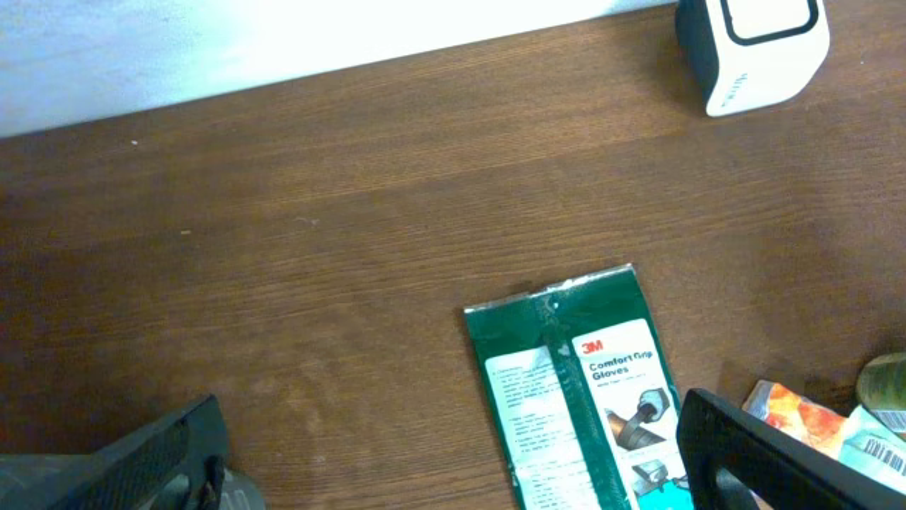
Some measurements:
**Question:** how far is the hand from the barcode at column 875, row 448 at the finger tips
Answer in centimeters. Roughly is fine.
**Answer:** 36 centimeters

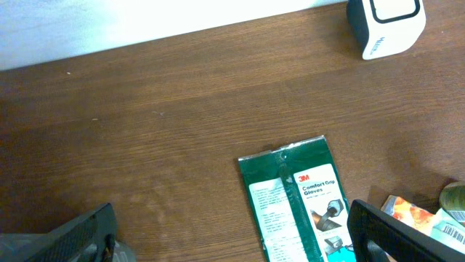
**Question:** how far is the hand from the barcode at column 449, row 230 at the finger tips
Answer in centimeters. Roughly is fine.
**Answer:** 36 centimeters

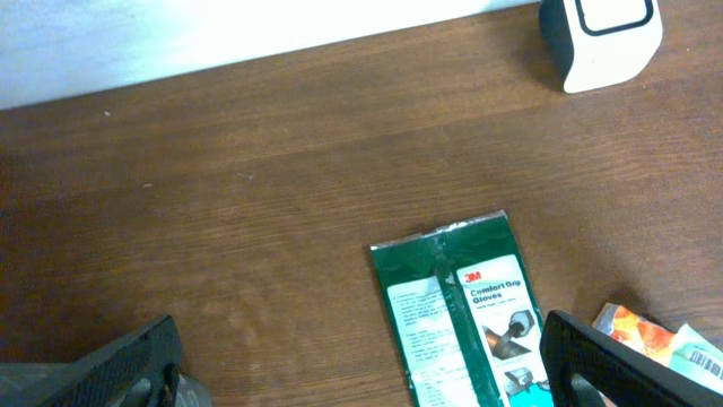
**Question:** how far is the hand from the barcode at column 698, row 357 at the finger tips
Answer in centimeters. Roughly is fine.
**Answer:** 36 centimeters

